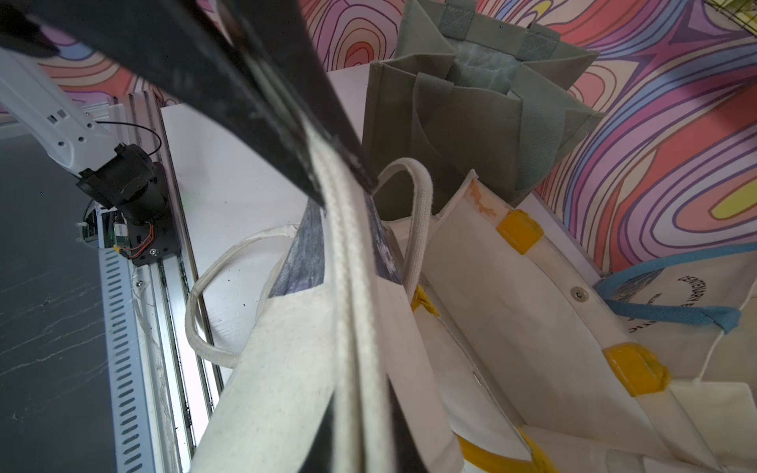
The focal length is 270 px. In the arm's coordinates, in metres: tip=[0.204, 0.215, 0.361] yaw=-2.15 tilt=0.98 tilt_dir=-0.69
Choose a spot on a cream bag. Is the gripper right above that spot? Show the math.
Cream bag: at (512, 308)
Spot straight below the gripper: (330, 393)
Error right in the picture ≈ 0.226 m
Error up in the picture ≈ 0.091 m
Picture right, in the arm's axes = (cos(yaw), sin(yaw)) = (cos(-2.15), sin(-2.15)) = (-0.547, -0.837)
Picture up, in the arm's axes = (-sin(yaw), cos(yaw)) = (0.837, -0.547)
Move = error right · picture right + error up · picture up = 0.226 · (-0.547, -0.837) + 0.091 · (0.837, -0.547) = (-0.047, -0.239) m
New position = tip + move = (0.204, 0.215) + (-0.047, -0.239) = (0.157, -0.024) m
Distance to move = √((-0.047)² + (-0.239)²) = 0.244 m
Lined up (within 0.02 m)? 0.244 ≥ 0.02, so no
